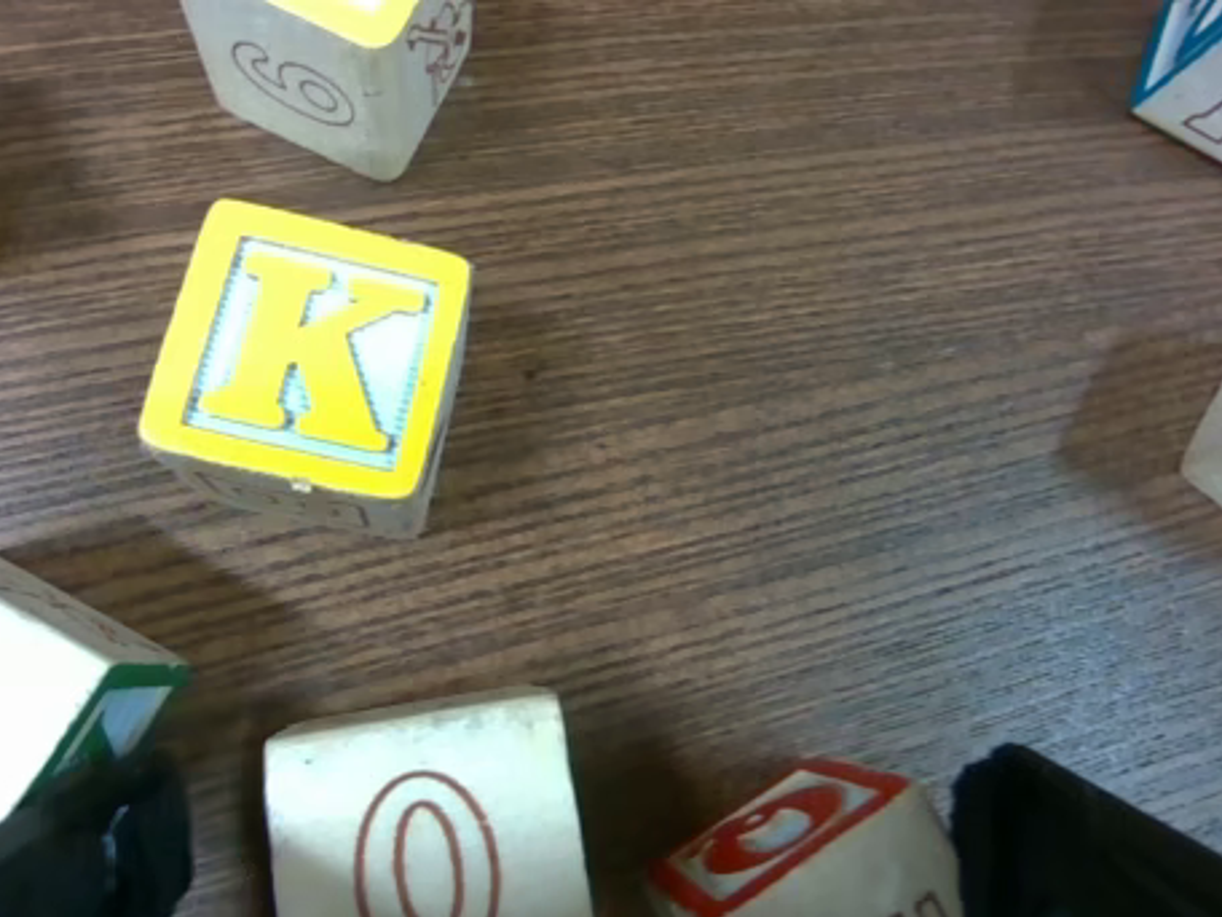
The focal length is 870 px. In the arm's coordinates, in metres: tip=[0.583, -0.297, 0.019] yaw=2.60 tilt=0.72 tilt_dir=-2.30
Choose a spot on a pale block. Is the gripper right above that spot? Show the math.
Pale block: pixel (427, 845)
Going straight down, the gripper lands at: (578, 791)
Error right in the image ≈ -0.016 m
Error up in the image ≈ -0.005 m
Image right, in the arm's axes = (cos(yaw), sin(yaw)) = (cos(2.60), sin(2.60)) = (-0.857, 0.516)
Image up, in the arm's axes = (-sin(yaw), cos(yaw)) = (-0.516, -0.857)
Move = error right × image right + error up × image up = -0.016 × (-0.857, 0.516) + (-0.005) × (-0.516, -0.857) = (0.016, -0.004) m
Goal = tip + move = (0.583, -0.297) + (0.016, -0.004) = (0.599, -0.301) m
Length of the move = √(0.016² + (-0.004)²) = 0.016 m
Lined up (within 0.02 m)? 0.016 < 0.02, so yes
